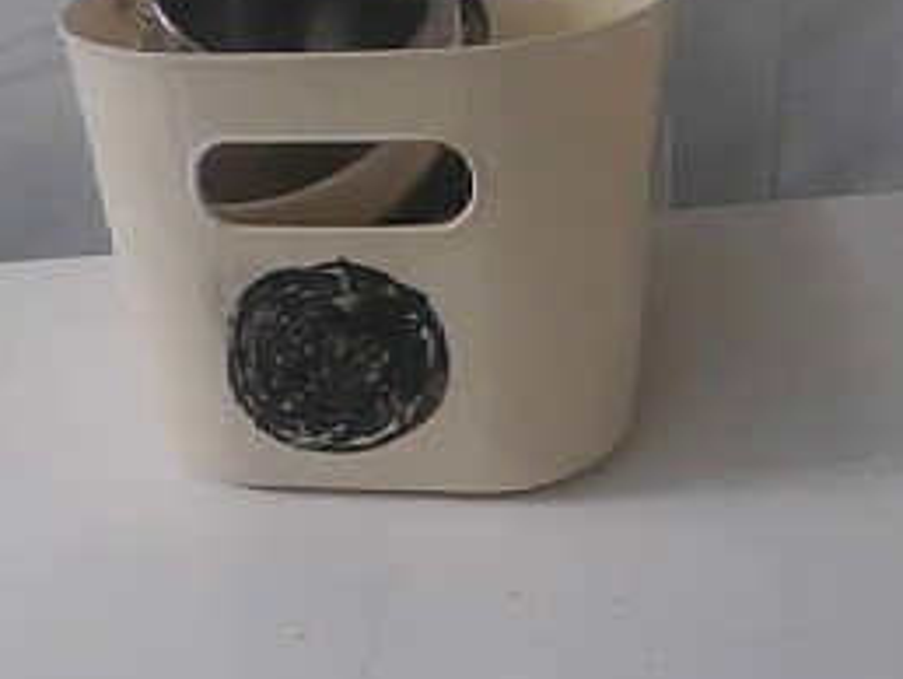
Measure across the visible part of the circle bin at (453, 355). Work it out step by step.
Real size ~ 15.7 cm
Edges: (96, 173), (649, 173)
Size in the image = 649 - 96 = 553 px
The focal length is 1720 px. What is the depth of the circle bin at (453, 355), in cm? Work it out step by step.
Distance = focal length * real size / size in the image = 1720 * 15.7 / 553 = 48.8 cm
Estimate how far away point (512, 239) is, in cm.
46.9
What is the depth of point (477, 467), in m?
0.52
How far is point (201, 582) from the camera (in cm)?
50.0
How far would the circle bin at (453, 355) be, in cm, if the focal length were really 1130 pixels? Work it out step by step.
Distance = focal length * real size / size in the image = 1130 * 15.7 / 553 = 32.1 cm
